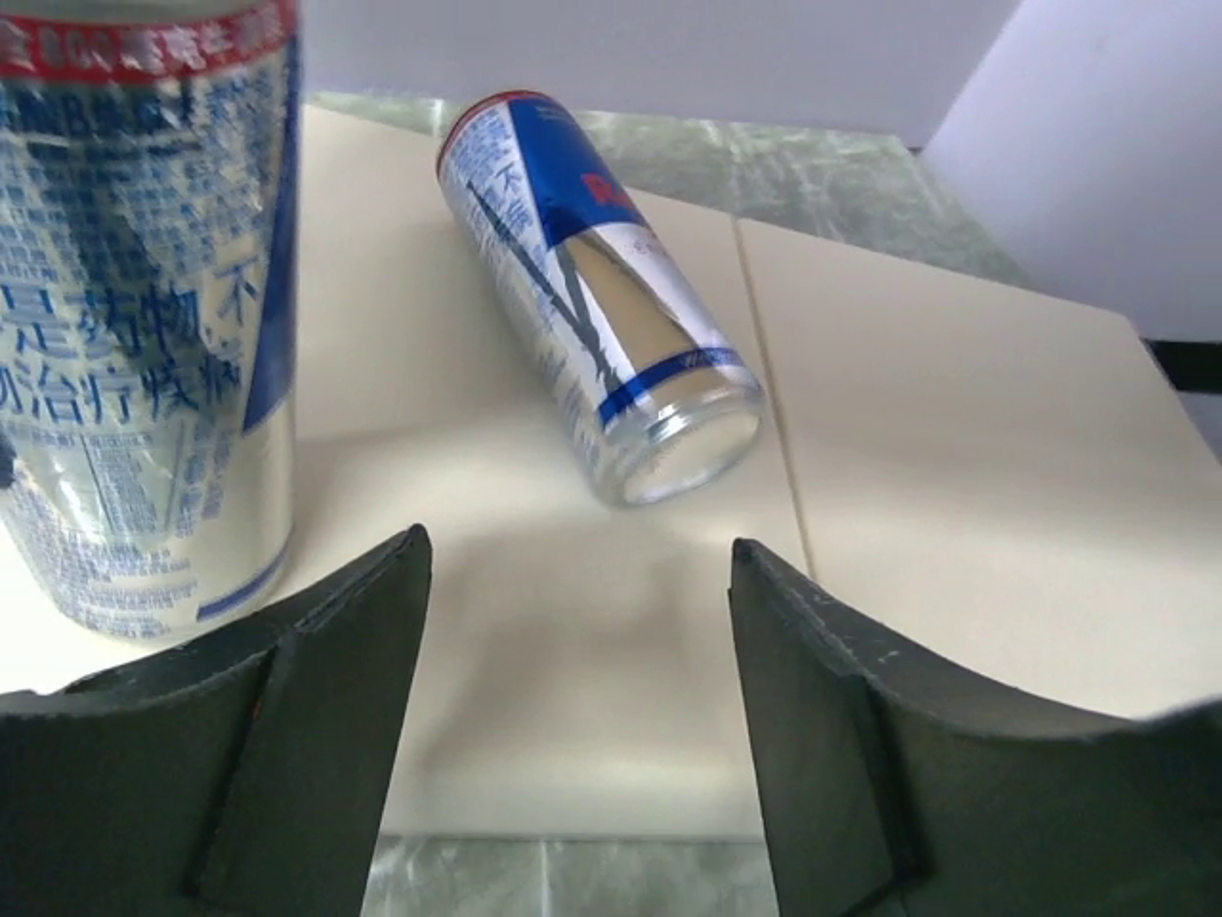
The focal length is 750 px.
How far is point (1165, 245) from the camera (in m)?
0.39
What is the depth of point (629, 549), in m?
0.21
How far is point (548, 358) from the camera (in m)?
0.21
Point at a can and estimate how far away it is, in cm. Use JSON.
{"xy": [659, 400], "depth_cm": 18.7}
